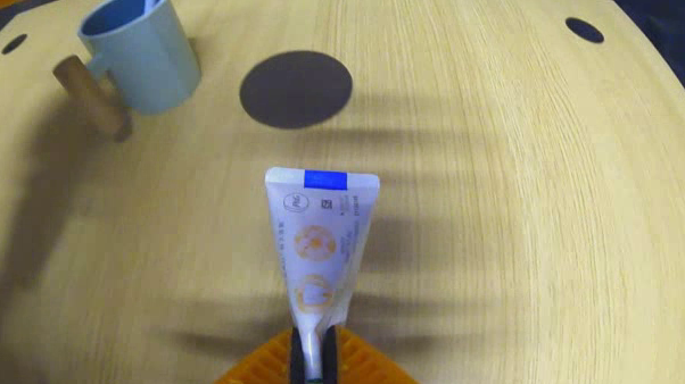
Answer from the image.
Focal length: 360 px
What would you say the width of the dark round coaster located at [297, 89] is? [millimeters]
98 mm
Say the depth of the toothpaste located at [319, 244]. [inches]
5.5 in
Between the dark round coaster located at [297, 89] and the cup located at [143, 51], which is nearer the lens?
the cup
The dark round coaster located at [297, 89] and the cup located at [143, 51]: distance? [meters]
0.134 m
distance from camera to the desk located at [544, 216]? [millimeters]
219 mm
